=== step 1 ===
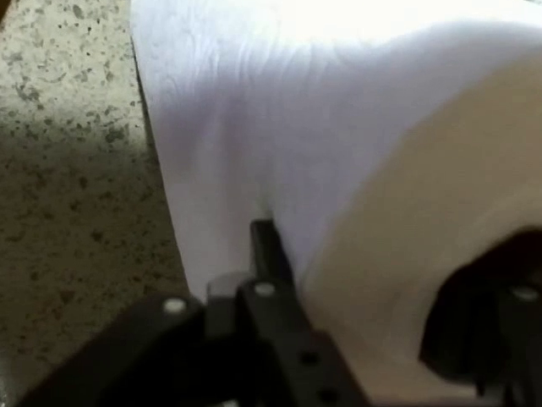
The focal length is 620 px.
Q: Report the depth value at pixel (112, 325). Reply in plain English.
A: 11.2 cm from the camera.
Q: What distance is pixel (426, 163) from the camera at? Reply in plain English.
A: The depth is 12.0 cm.
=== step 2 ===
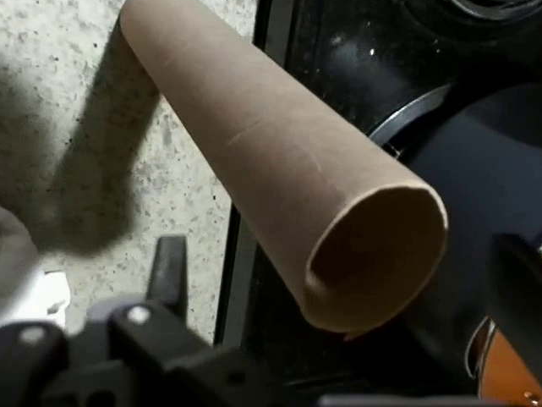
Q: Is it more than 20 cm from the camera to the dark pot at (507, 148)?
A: yes
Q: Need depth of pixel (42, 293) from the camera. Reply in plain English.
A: Approximately 43.5 cm.
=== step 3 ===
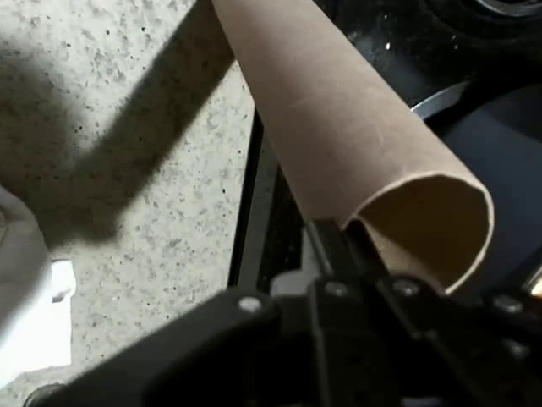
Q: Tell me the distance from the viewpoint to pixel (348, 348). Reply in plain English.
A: Roughly 10.1 cm from the viewpoint.
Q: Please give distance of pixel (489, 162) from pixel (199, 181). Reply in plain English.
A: About 20.1 cm, straight-line.
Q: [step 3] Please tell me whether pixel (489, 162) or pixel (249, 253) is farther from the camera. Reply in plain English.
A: Looks like pixel (249, 253).
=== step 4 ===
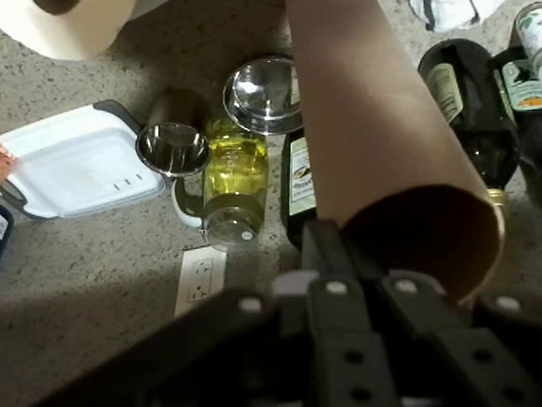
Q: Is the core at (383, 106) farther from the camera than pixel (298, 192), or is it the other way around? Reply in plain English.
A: That's pixel (298, 192).
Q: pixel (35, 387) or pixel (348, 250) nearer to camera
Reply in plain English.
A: Pretty sure it's pixel (348, 250).
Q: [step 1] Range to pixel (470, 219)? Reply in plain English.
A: The camera is 12.9 cm from pixel (470, 219).
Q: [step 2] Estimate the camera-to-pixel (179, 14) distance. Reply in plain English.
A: 31.0 cm or so.
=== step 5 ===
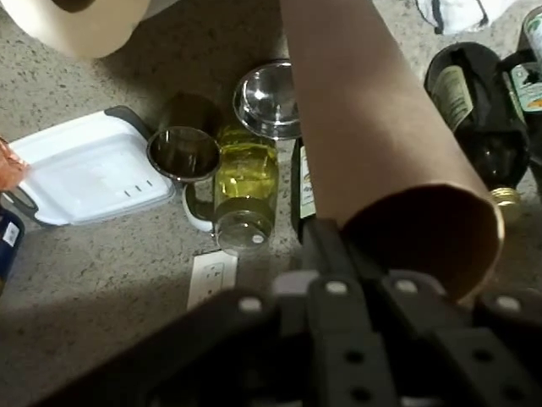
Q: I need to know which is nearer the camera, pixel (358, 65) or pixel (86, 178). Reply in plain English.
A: The nearer one is pixel (358, 65).
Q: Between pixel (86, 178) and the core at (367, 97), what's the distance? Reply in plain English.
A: I'd say 86.7 cm.
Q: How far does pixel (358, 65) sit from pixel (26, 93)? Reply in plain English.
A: Somewhere around 77.9 cm.
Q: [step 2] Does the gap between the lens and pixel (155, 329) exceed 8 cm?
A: yes
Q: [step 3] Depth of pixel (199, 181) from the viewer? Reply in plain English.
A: Depth: 46.4 cm.
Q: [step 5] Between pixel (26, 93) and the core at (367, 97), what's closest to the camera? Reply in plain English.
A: The core at (367, 97) is closest.
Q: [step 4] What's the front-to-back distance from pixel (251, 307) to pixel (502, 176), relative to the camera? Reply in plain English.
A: Estimated 57.3 cm.
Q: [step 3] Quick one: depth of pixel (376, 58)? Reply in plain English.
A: 42.1 cm or so.
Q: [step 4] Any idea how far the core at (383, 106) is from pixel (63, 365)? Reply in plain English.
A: Roughly 79.9 cm in a straight line.
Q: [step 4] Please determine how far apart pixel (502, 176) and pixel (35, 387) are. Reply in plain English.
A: roughly 67.0 cm
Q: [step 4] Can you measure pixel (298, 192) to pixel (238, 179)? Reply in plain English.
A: Looks like 10.0 cm.
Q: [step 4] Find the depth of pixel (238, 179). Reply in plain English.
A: Pixel (238, 179) sits about 86.5 cm away.
